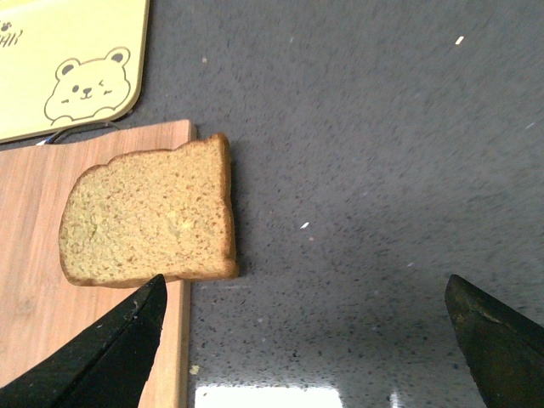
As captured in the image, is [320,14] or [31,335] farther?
[320,14]

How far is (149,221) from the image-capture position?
25.4 centimetres

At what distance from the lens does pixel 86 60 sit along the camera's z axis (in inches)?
14.92

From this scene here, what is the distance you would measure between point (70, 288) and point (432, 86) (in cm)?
33.9

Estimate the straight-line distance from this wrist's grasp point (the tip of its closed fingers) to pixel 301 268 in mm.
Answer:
150

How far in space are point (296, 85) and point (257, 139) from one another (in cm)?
6.4

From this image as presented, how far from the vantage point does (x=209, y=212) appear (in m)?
0.25

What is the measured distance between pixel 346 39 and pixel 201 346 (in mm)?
295

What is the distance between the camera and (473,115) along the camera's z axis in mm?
263

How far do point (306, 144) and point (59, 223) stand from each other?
8.85 inches

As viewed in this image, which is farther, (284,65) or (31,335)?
(284,65)

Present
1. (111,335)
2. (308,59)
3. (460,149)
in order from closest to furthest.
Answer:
1. (111,335)
2. (460,149)
3. (308,59)

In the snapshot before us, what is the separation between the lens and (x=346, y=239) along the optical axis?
0.25 metres

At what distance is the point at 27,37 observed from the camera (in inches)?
16.56

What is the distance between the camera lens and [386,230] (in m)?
0.24

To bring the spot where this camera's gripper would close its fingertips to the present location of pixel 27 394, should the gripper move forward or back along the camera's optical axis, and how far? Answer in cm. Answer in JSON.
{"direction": "back", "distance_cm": 4.2}

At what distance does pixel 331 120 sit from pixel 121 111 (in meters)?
0.20

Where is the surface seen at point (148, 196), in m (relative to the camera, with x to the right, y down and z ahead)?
(-0.096, -0.009, 0.261)

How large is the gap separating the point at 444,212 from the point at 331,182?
0.277 feet

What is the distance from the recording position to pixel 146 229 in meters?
0.25

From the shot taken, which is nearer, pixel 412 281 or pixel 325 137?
pixel 412 281

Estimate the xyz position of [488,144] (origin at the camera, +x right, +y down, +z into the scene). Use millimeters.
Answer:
(162, -48, 252)

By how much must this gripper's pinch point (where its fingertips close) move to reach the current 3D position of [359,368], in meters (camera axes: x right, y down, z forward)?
(0.048, 0.082, 0.118)

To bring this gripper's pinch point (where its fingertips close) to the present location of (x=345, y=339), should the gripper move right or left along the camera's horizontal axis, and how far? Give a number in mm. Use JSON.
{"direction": "right", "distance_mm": 41}

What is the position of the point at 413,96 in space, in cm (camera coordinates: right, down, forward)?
(11.7, -9.3, 28.0)

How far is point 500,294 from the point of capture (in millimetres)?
216

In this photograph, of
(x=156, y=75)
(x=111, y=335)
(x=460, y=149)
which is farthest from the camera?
(x=156, y=75)
